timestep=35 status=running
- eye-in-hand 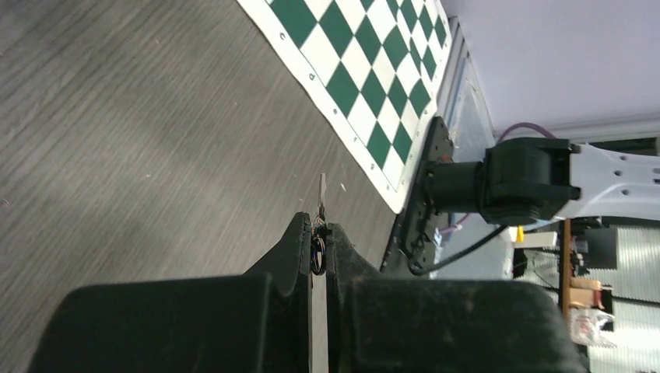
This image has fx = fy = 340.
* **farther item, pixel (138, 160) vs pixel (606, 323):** pixel (606, 323)
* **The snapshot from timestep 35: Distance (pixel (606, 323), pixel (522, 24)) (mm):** 2475
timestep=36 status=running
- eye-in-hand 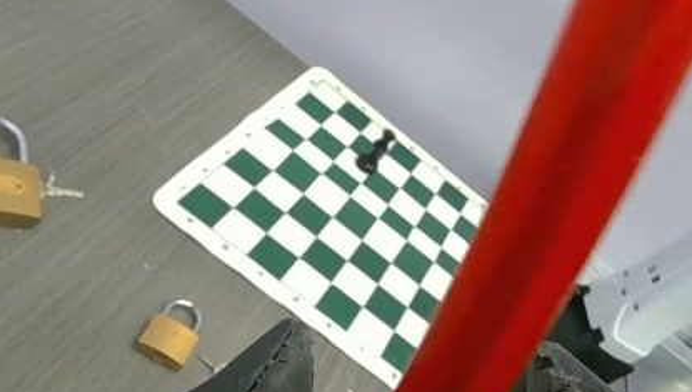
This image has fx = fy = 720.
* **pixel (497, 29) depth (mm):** 820
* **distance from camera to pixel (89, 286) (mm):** 556
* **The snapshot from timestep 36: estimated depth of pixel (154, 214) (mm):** 630
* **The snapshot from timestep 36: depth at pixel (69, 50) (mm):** 706
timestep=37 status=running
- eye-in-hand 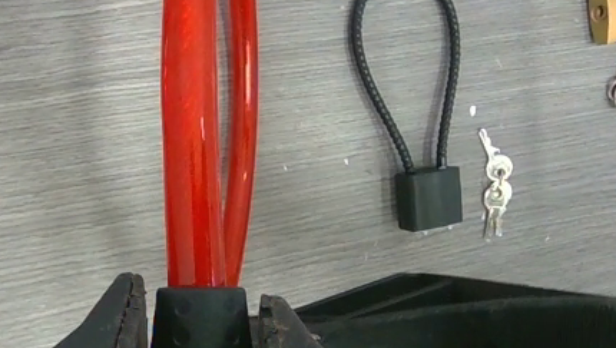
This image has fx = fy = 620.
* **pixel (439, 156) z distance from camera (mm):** 351
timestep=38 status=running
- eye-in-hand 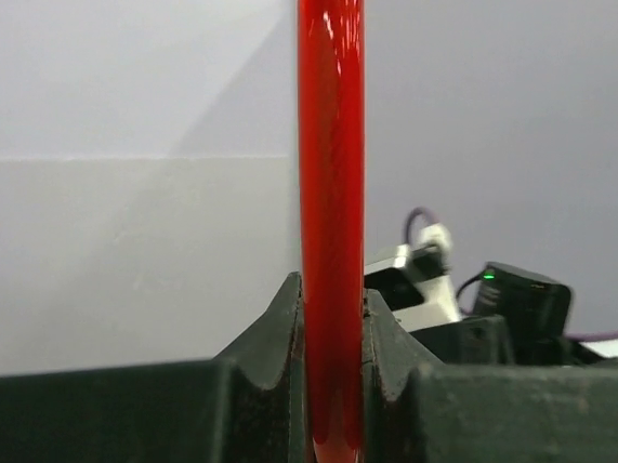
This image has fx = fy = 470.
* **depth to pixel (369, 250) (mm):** 1023
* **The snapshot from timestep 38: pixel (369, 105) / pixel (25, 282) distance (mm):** 680
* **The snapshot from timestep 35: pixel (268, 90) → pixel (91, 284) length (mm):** 152
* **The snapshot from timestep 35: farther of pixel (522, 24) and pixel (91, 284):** pixel (522, 24)
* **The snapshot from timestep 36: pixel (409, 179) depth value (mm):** 837
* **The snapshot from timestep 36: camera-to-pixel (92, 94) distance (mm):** 685
